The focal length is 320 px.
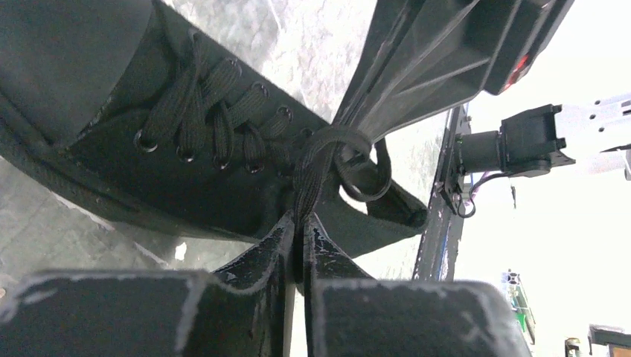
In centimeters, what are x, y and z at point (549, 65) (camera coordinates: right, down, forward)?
(47.9, -23.4, 64.7)

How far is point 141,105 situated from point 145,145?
0.047 ft

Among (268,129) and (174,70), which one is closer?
(174,70)

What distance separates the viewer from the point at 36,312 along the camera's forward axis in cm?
3.2

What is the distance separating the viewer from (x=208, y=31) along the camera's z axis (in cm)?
18.6

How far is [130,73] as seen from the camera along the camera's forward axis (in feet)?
0.363

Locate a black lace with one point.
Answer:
(311, 168)

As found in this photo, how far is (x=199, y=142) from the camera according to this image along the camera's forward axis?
13.0cm

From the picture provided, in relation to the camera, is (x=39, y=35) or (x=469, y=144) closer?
(x=39, y=35)

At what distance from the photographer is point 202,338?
0.033 meters

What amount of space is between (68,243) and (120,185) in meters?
0.038

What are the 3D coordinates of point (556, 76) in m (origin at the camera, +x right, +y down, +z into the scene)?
(0.500, -0.214, 0.655)

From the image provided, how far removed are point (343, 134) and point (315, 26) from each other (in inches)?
6.49

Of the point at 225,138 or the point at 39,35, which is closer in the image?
the point at 39,35

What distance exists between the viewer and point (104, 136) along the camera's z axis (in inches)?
4.21

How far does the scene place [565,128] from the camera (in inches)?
15.48

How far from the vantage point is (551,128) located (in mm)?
406

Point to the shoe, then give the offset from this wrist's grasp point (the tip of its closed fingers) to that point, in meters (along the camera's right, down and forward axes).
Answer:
(134, 148), offset (-0.059, -0.029, -0.035)

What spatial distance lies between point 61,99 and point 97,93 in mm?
10
